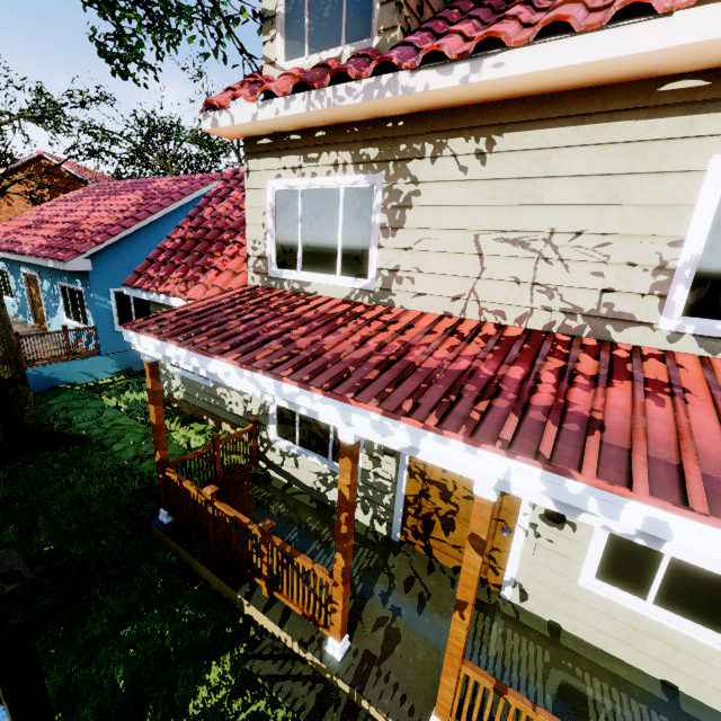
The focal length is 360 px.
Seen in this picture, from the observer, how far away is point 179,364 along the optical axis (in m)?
4.16

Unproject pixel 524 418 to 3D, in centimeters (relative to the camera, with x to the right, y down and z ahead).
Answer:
(114, 40, 251)

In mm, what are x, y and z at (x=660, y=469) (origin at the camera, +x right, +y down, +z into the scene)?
(1698, 615, 2039)

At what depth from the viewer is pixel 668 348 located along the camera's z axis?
3250 millimetres

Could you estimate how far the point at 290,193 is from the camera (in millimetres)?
5273

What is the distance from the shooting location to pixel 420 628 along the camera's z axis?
4.26 metres

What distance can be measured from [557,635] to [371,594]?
7.33 ft

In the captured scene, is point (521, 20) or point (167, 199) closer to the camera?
point (521, 20)

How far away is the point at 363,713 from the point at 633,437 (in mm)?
3734

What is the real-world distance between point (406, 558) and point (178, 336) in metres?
4.31

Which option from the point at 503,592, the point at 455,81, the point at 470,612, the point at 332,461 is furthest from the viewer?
the point at 332,461

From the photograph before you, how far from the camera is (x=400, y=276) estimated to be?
179 inches

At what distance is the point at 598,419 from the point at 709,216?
6.83ft

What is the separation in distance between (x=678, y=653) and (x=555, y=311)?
149 inches

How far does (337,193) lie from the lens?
4.84m

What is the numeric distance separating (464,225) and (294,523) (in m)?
4.95

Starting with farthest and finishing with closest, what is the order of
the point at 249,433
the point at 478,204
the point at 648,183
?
the point at 249,433, the point at 478,204, the point at 648,183

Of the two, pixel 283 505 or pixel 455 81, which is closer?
pixel 455 81

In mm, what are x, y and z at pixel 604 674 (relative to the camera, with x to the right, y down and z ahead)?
(2643, 3400, 3906)

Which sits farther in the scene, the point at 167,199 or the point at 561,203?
the point at 167,199

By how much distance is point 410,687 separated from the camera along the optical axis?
3670 millimetres

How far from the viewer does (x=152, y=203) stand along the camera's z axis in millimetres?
12336

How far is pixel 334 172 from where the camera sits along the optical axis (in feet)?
15.6
